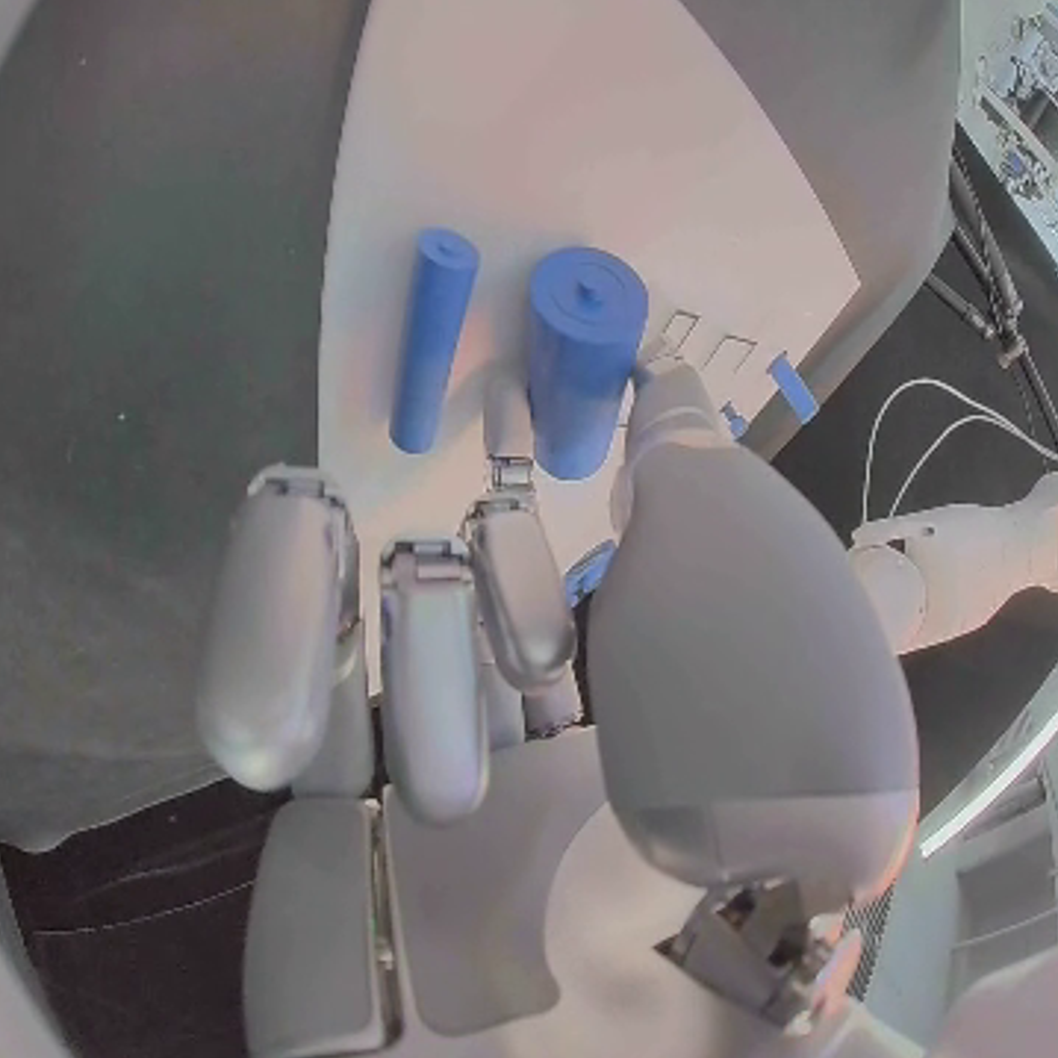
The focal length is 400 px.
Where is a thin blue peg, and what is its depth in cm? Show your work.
Pixel: (434, 337)
Edges: (412, 453), (452, 230)
Apparent size = sqrt((452 - 412)^2 + (453 - 230)^2) = 227 px
Actual size ≈ 5.0 cm
Distance from the camera = focal length * actual size / apparent size = 400 * 5.0 / 227 = 8.8 cm
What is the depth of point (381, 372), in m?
0.097
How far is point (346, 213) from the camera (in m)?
0.063
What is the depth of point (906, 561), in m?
0.303
